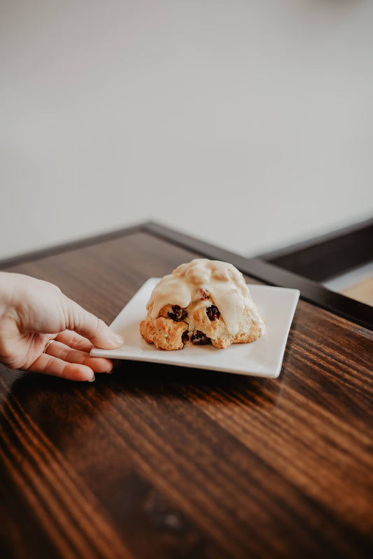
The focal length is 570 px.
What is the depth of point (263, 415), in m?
0.418
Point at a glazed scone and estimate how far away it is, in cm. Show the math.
Location: (201, 307)
Opposite edges: (147, 313), (253, 303)
Apparent size = √((253 − 147)² + (313 − 303)²) = 106 px
Real size ≈ 9.1 cm
Depth = focal length × real size / apparent size = 570 × 9.1 / 106 = 48.9 cm
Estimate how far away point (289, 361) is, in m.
0.477
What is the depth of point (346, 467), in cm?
37.5
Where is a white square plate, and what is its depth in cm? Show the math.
Location: (210, 355)
Opposite edges: (92, 349), (288, 332)
Apparent size = √((288 − 92)² + (349 − 332)²) = 197 px
Real size ≈ 16.4 cm
Depth = focal length × real size / apparent size = 570 × 16.4 / 197 = 47.5 cm
